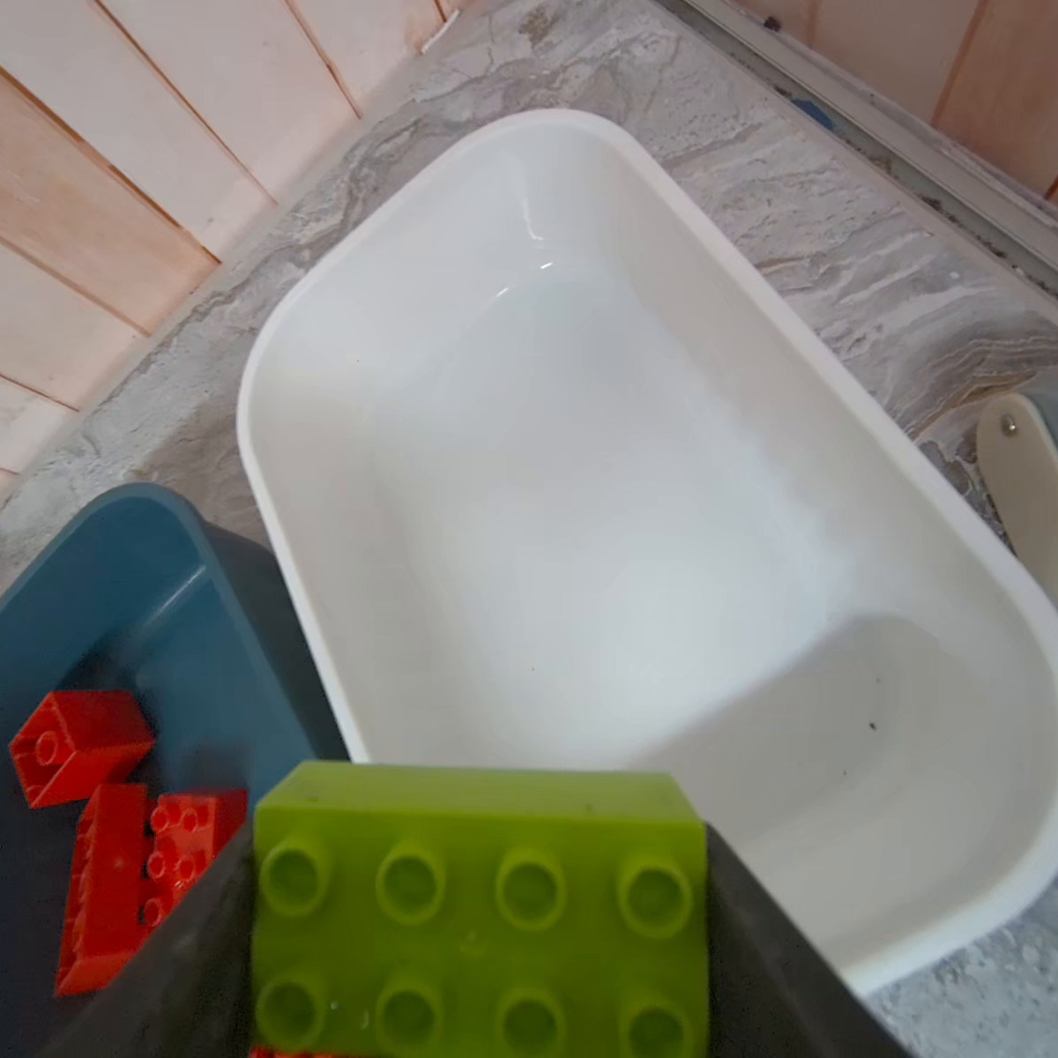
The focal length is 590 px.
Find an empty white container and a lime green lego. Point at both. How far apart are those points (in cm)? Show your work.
Empty white container: at (584, 460), depth ≈ 23.1 cm
Lime green lego: at (482, 879), depth ≈ 7.5 cm
Offset in the image plane ≈ 7.6 cm
Depth offset = 23.1 - 7.5 = 15.6 cm
Distance = sqrt(offset in the image plane^2 + depth offset^2) = sqrt(7.6^2 + 15.6^2) = 17.4 cm
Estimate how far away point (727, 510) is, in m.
0.208
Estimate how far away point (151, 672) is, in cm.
29.1
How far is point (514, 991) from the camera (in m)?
0.074
